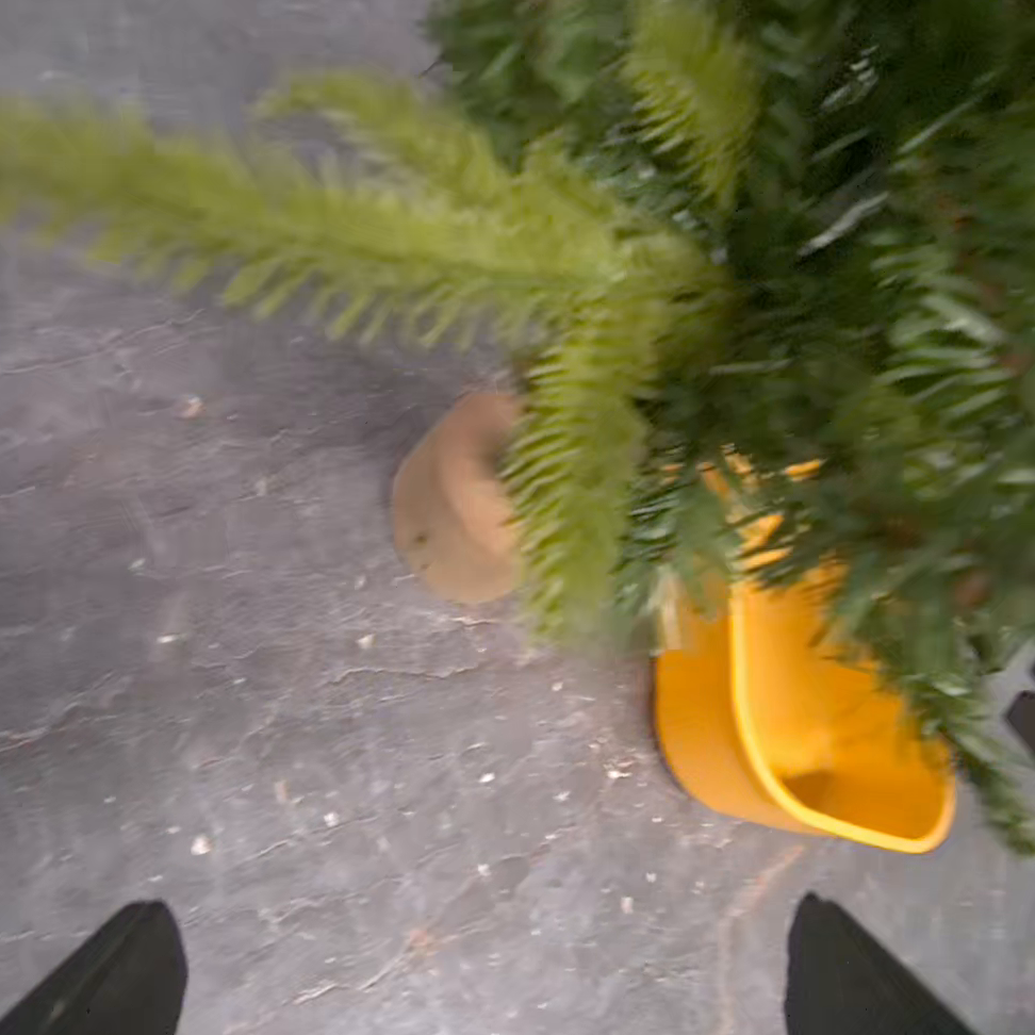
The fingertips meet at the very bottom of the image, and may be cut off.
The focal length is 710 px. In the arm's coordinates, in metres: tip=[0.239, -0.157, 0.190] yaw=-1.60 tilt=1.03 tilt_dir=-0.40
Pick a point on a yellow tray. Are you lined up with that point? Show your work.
Yellow tray: at (791, 745)
Where the gripper would land if it went straight down: (185, 995)
Offset right in the picture ~ 0.321 m
Offset up in the picture ~ 0.120 m
Picture right, in the arm's axes = (cos(yaw), sin(yaw)) = (cos(-1.60), sin(-1.60)) = (-0.029, -1.000)
Picture up, in the arm's axes = (-sin(yaw), cos(yaw)) = (1.000, -0.029)
Move = offset right * picture right + offset up * picture up = 0.321 * (-0.029, -1.000) + 0.120 * (1.000, -0.029) = (0.111, -0.324) m
New position = tip + move = (0.239, -0.157) + (0.111, -0.324) = (0.350, -0.481) m
Length of the move = sqrt(0.111**2 + (-0.324)**2) = 0.342 m
Lined up (within 0.02 m)? 0.342 >= 0.02, so no
